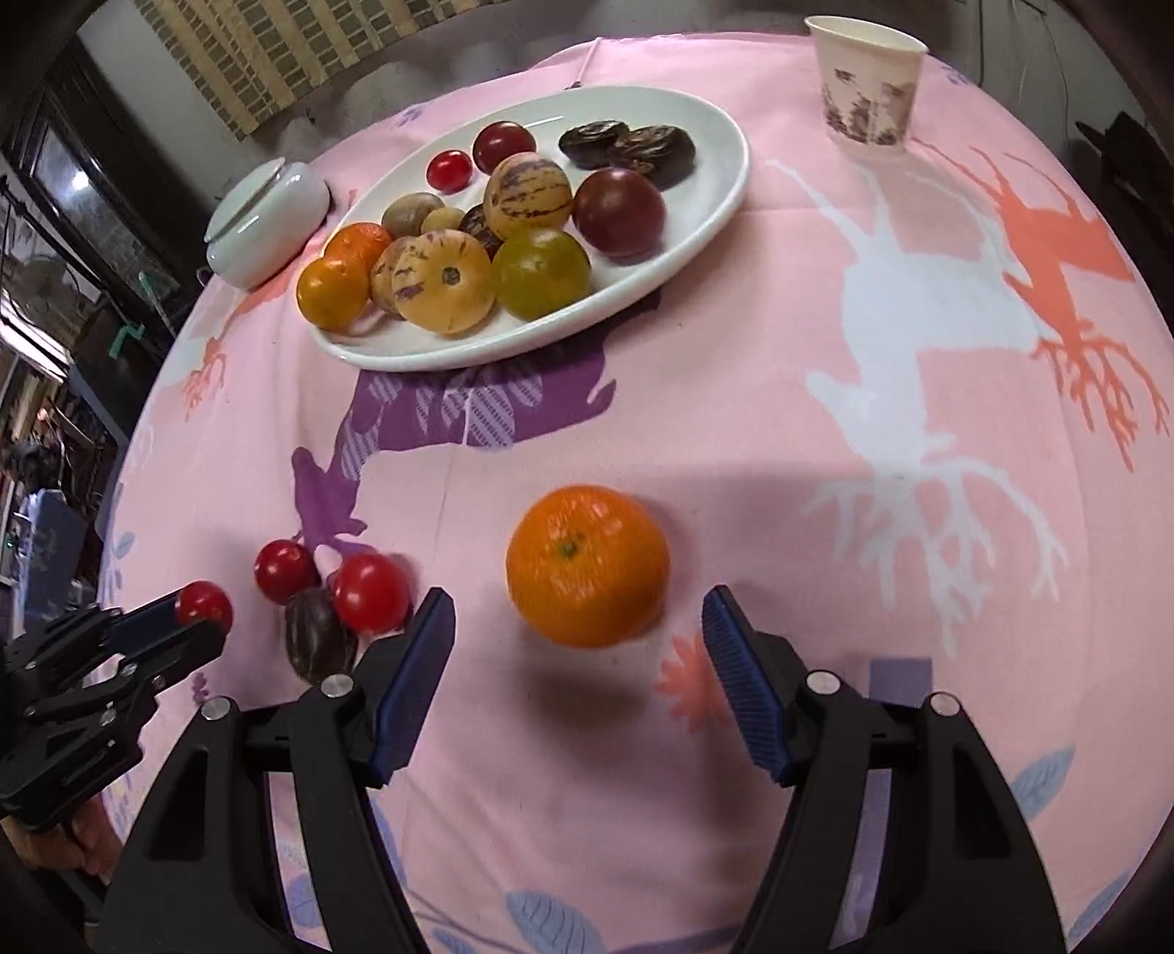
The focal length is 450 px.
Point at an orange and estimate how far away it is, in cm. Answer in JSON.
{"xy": [588, 555], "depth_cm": 11.1}
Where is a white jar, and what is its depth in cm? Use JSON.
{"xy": [271, 213], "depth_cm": 27.0}
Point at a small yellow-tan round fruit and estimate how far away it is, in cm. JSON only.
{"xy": [527, 190], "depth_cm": 14.9}
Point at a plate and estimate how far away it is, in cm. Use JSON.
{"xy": [577, 107], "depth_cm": 23.5}
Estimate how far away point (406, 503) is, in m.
0.175
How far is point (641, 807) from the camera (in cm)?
11.2
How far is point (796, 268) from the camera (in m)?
0.163
